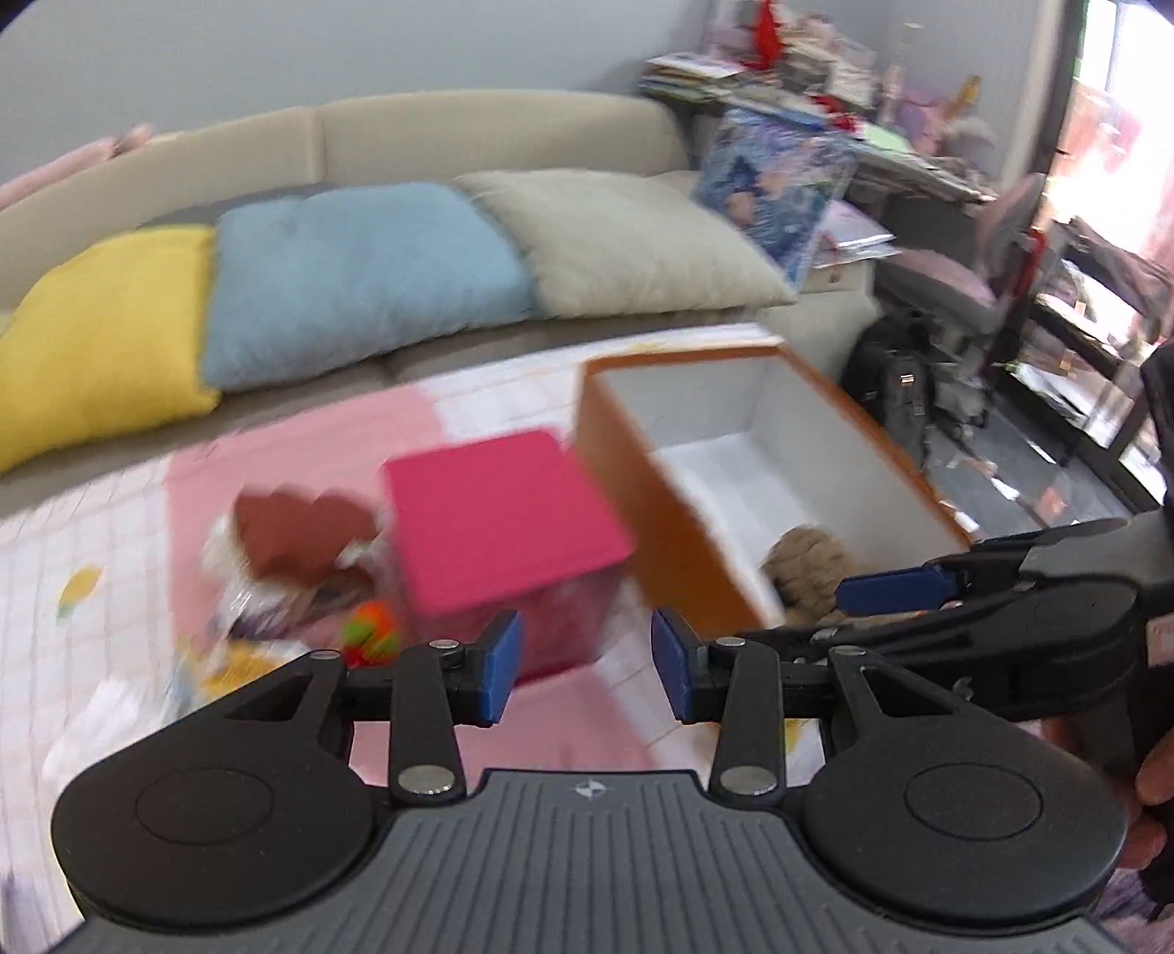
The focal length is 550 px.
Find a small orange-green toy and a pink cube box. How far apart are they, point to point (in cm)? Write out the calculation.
Small orange-green toy: at (373, 627), depth ≈ 31.4 cm
Pink cube box: at (503, 521), depth ≈ 29.4 cm
Gap across the image ≈ 11.2 cm
Depth gap = 31.4 - 29.4 = 2.0 cm
Total distance = √(gap across the image² + depth gap²) = √(11.2² + 2.0²) = 11.4 cm
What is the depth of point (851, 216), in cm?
100.6
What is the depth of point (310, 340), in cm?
51.9
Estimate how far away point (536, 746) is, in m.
0.316
